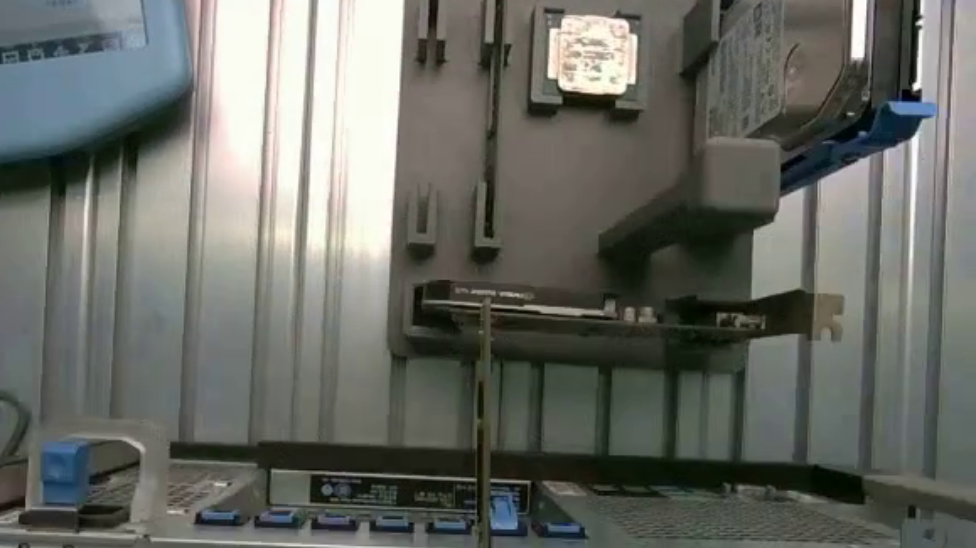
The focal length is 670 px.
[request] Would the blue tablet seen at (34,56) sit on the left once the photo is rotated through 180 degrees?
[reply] no
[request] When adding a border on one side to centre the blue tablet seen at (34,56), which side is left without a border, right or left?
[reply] right
